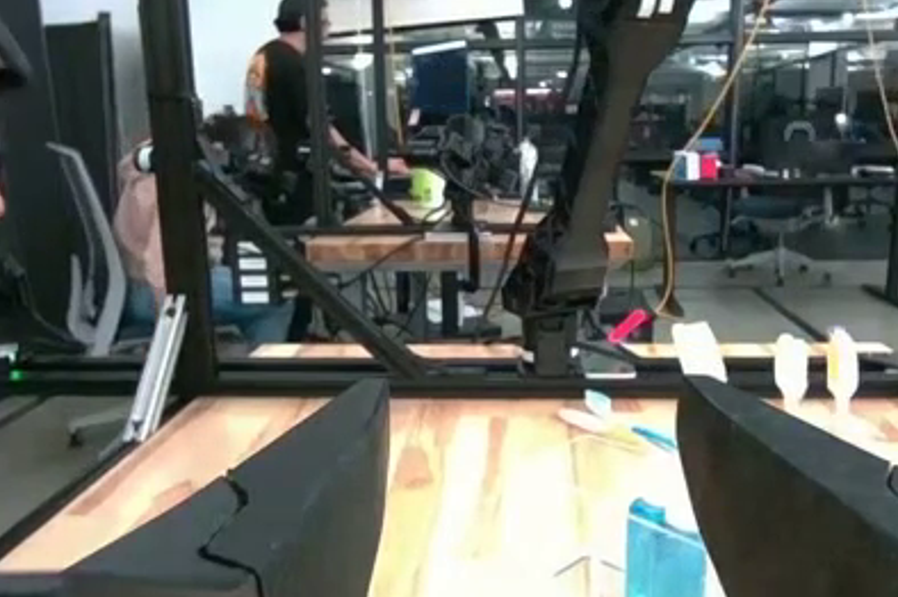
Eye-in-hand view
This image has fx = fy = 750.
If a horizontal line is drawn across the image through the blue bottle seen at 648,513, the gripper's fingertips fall above it.
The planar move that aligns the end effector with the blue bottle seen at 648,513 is 0.078 m right and 0.188 m down.
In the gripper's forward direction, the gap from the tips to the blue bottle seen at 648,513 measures 0.226 m.
